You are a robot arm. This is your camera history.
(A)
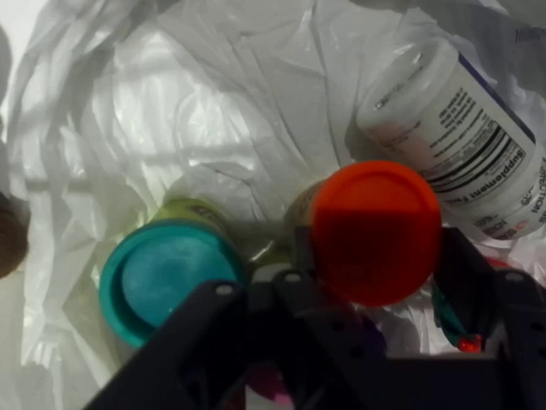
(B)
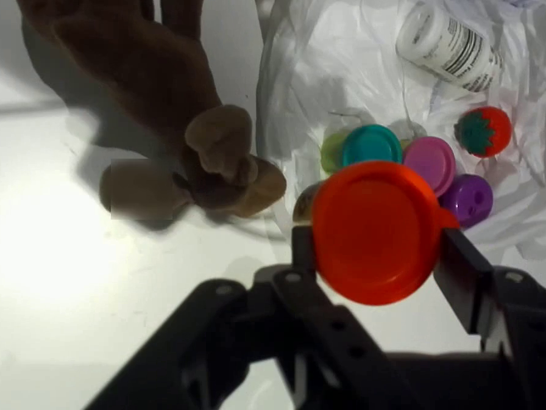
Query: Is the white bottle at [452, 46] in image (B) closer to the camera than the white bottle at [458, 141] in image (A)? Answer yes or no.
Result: no
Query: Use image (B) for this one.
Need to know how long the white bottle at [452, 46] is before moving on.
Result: around 3.4 in
